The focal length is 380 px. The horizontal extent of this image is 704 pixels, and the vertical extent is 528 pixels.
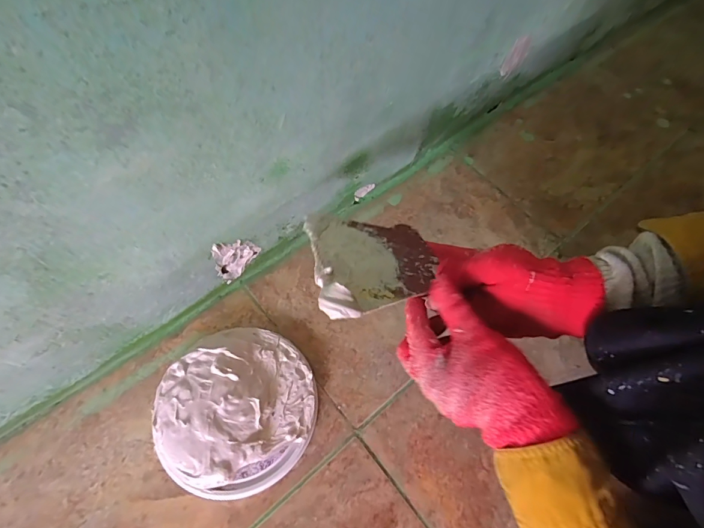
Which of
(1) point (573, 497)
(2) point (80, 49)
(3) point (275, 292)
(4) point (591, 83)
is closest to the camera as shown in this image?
(2) point (80, 49)

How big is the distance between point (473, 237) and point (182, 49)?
0.44 m

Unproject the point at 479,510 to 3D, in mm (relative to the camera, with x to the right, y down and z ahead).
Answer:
(134, 258, 400)

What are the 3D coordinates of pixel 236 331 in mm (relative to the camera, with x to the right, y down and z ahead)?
(-138, 81, 456)

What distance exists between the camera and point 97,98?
9.10 inches

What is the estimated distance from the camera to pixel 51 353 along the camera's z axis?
355mm

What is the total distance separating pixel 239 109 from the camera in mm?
308

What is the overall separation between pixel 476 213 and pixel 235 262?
0.36 meters

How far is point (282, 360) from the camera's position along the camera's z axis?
44.6 cm

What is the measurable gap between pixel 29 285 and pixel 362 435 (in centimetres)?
34.4

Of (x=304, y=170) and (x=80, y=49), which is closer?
(x=80, y=49)

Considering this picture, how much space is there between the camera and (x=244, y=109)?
0.31 metres

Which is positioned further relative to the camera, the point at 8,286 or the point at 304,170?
the point at 304,170

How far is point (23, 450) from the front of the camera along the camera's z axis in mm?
401

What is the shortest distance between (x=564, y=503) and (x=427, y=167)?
0.49 meters

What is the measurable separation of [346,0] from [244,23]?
94 mm

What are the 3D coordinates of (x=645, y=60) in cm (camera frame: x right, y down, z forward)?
(60.9, -42.2, 79.1)

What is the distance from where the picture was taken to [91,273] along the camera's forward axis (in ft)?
1.07

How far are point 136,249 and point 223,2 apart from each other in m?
0.21

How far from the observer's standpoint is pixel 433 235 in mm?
555

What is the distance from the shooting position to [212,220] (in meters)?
0.38

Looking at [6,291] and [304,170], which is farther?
[304,170]

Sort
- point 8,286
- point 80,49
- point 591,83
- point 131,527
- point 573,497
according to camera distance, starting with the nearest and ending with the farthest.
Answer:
point 80,49 < point 573,497 < point 8,286 < point 131,527 < point 591,83
